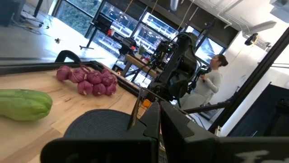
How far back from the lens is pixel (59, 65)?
Roughly 21.9 inches from the viewpoint.
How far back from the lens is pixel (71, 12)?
Roughly 173.9 inches from the viewpoint.
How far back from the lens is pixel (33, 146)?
Roughly 10.0 inches from the viewpoint.
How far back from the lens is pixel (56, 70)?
Roughly 21.0 inches from the viewpoint.
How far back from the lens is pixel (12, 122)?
Roughly 10.7 inches from the viewpoint.
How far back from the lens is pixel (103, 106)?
Roughly 19.7 inches from the viewpoint.
